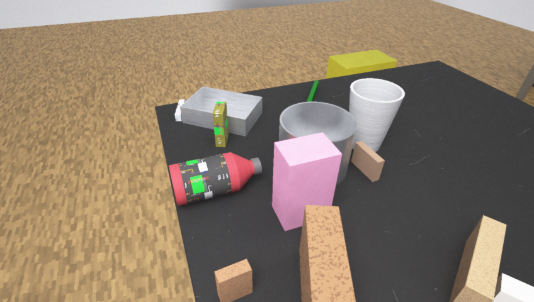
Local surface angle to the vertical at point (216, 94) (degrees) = 0
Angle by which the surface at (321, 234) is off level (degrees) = 0
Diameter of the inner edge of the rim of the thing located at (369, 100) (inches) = 3.5
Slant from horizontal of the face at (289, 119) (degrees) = 90
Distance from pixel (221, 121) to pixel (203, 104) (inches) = 7.8
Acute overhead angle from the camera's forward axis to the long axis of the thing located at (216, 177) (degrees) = 69
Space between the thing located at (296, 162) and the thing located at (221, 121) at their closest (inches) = 7.3
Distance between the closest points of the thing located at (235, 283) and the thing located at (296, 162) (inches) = 3.9
